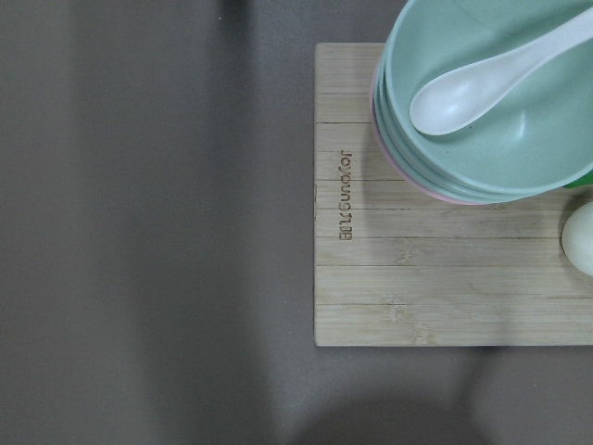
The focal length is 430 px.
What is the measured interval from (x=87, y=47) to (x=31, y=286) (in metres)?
0.199

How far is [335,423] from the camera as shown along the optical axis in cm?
35.0

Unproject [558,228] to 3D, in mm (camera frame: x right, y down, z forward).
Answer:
(205, 6, 337)

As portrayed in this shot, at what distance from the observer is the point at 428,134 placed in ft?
0.889

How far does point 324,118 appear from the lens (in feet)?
1.089

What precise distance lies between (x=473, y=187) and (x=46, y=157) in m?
0.321

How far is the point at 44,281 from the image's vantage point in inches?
13.71

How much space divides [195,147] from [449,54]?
199mm

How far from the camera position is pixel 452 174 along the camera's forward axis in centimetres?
21.8

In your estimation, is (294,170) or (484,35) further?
(294,170)

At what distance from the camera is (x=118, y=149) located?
1.132ft

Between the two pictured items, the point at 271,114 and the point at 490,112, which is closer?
the point at 490,112

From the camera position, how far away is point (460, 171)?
26.3 cm

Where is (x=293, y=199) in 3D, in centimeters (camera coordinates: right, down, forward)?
(-0.4, -1.7, 34.5)

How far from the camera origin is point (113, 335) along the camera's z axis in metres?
0.349

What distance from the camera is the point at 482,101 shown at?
260mm

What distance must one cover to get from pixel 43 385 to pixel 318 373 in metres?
0.226

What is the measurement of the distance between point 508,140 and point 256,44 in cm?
20.2

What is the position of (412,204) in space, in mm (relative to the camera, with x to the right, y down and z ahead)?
(89, -13, 332)

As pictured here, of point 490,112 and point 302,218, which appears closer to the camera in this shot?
point 490,112

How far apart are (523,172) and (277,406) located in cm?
25.3
